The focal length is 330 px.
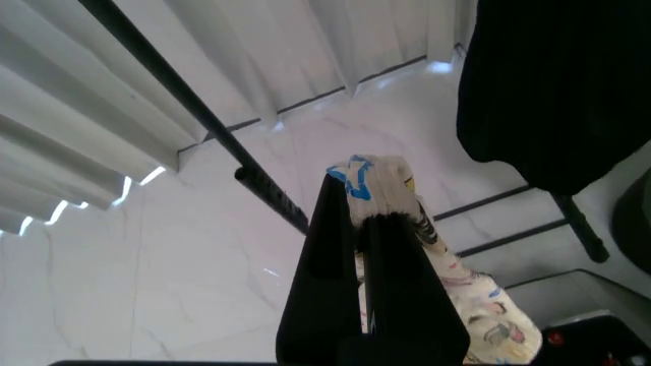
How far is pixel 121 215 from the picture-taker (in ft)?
5.241

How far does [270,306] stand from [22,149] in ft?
3.688

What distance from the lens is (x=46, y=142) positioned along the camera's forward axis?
4.321 ft

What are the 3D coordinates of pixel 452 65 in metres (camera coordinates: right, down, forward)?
(0.541, -0.504, 1.393)

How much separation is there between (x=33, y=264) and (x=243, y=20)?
1613 mm

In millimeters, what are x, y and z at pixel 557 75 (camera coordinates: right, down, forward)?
(359, -168, 503)

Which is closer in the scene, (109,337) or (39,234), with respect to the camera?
(109,337)

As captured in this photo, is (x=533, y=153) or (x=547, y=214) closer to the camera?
(x=533, y=153)

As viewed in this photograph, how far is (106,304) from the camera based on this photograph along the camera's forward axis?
1.412 m

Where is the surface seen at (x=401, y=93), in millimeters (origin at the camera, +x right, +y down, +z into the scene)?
(332, -394, 1423)

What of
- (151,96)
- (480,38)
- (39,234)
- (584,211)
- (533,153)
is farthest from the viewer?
(39,234)

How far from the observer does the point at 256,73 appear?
4.370ft

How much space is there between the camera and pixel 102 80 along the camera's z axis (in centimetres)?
121.4

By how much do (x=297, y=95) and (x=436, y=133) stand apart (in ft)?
2.081

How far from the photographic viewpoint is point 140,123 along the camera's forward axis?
56.53 inches

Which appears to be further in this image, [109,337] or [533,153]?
[109,337]

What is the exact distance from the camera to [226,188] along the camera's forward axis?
148.0cm

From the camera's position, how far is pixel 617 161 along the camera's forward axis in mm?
601

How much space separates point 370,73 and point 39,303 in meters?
1.869

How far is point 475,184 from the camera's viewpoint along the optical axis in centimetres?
116.4

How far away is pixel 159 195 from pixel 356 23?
117.6 centimetres

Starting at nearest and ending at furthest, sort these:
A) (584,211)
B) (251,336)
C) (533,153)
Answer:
(533,153) → (584,211) → (251,336)

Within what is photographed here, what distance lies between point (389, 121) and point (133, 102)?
1050 mm
